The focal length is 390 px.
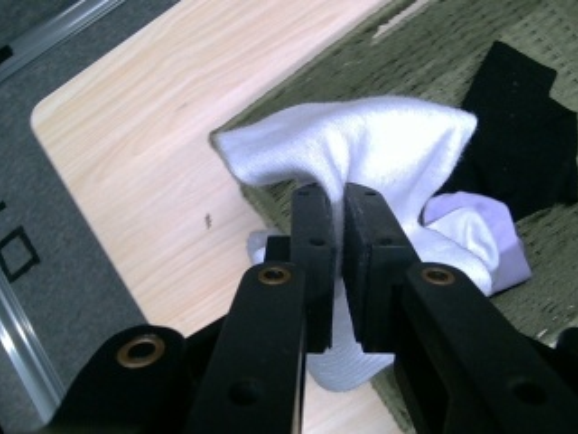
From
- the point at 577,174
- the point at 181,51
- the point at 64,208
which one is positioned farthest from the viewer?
the point at 64,208

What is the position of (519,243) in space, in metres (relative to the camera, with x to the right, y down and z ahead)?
(0.216, 0.025, 0.355)

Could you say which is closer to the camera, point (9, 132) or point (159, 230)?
point (159, 230)

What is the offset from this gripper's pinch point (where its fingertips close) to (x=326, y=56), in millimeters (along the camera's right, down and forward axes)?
(13, -126, 179)

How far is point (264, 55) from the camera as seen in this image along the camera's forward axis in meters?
0.426

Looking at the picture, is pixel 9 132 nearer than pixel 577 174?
No

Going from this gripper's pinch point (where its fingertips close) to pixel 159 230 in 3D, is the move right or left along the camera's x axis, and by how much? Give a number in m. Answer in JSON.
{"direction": "left", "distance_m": 0.153}

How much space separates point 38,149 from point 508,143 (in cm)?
121.5

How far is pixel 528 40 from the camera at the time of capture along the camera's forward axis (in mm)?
381

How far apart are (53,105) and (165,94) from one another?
13.1 centimetres

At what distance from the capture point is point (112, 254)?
1.407 ft

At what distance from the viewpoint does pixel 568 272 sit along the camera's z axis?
0.315 m

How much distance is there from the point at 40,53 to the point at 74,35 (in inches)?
4.37

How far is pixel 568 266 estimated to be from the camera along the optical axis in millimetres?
323

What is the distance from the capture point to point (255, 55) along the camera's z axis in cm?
42.7

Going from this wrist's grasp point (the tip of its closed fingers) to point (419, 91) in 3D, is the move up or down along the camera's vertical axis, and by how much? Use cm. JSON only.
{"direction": "up", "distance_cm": 13.4}

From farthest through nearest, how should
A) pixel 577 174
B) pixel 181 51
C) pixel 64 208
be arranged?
pixel 64 208 → pixel 181 51 → pixel 577 174

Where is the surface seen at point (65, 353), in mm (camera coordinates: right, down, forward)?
(-609, 374, 1091)

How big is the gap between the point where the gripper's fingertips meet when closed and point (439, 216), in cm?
27.1

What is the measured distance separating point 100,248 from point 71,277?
0.115m

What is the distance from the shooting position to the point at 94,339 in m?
1.083

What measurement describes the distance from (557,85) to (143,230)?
45.0cm

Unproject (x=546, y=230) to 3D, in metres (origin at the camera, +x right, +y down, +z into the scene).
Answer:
(0.250, 0.013, 0.367)

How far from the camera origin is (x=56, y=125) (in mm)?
448

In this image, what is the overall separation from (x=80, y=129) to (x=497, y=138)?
17.34 inches

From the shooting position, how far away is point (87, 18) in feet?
3.738

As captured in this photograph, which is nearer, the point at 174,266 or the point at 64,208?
the point at 174,266
